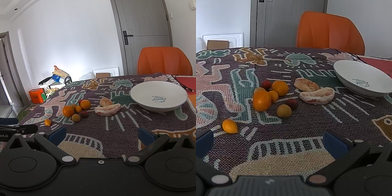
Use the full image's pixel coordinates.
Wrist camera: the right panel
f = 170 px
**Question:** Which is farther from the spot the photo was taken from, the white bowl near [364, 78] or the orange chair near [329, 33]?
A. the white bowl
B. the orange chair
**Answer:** B.

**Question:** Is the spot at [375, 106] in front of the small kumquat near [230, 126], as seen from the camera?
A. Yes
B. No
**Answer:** B.

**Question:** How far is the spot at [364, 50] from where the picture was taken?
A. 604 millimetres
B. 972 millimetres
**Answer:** B.

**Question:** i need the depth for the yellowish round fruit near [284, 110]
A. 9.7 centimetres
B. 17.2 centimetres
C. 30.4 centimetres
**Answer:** C.

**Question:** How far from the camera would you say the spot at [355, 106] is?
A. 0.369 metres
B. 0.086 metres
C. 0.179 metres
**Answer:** A.

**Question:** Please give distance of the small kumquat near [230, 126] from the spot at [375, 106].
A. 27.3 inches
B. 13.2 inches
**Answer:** B.

